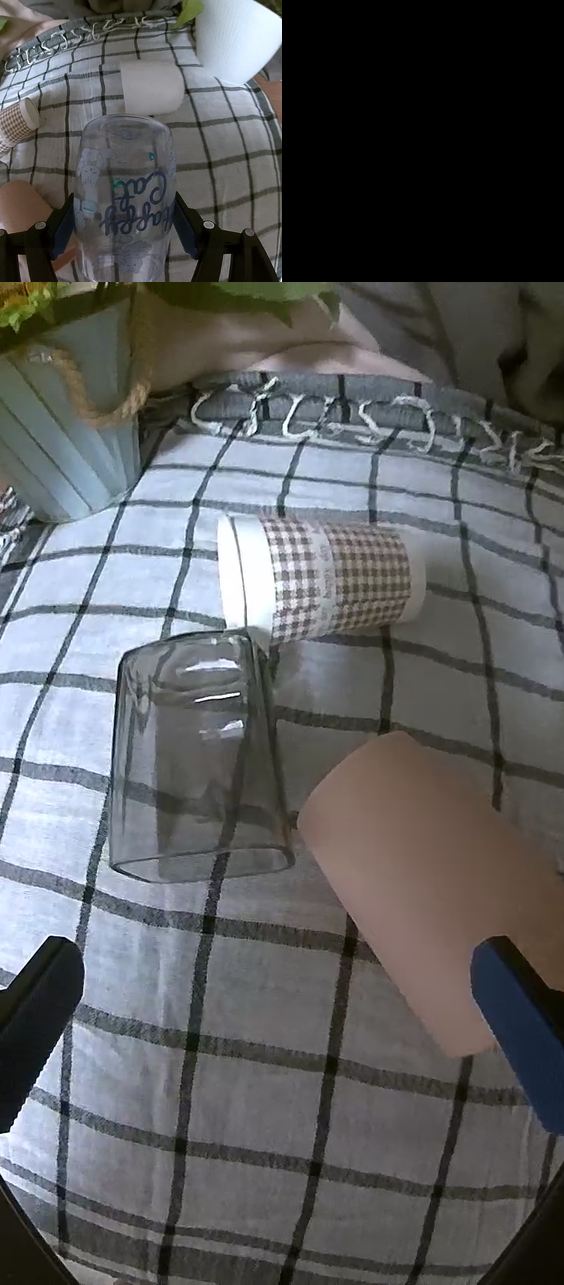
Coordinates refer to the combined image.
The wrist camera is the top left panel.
Prompt: What's the distance from my viewpoint to the spot at (232, 98)? Give it in m.
Response: 0.196 m

Prompt: Between the spot at (47, 133) and the spot at (49, 193), which is at greater depth?
Response: The spot at (47, 133)

Prompt: Tell me how far into the scene the spot at (232, 113) sits, measured from the camera. Give it in m.
Response: 0.188 m

Prompt: the spot at (165, 122) further than 0.1 m from cam
Yes or no?
Response: Yes

Prompt: I'm trying to figure out if the spot at (132, 47) or the spot at (15, 173) is closer to the camera. Which?
Response: The spot at (15, 173)

